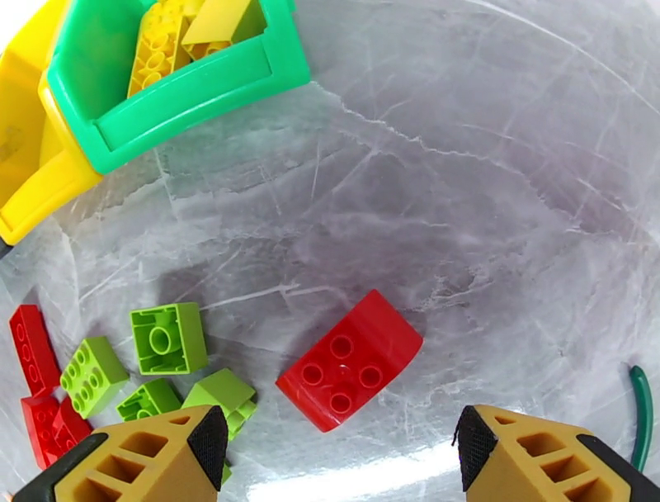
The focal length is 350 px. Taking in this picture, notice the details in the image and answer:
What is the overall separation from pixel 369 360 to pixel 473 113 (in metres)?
0.12

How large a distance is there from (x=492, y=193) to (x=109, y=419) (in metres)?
0.26

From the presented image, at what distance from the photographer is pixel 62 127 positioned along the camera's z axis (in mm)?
121

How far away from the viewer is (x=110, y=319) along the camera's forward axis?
171 mm

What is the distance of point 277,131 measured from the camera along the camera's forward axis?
0.17 m

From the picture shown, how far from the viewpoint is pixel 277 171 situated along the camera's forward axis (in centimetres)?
16.3

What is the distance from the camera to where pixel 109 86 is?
0.14 meters

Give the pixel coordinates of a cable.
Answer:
(643, 413)

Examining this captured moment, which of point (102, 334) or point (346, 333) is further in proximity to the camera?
point (102, 334)

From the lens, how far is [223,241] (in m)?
0.16

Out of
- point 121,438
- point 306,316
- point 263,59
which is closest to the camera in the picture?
point 121,438

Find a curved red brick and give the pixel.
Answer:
(351, 362)

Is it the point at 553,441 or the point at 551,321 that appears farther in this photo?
the point at 551,321

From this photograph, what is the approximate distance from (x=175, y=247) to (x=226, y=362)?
0.07 meters

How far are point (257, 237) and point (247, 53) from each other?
0.279ft

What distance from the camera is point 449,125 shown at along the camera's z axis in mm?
154

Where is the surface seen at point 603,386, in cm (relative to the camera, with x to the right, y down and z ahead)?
(14.0, 7.1, 13.1)

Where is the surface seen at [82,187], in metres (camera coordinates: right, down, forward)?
(-0.143, -0.036, 0.148)

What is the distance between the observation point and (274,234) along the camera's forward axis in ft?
0.53
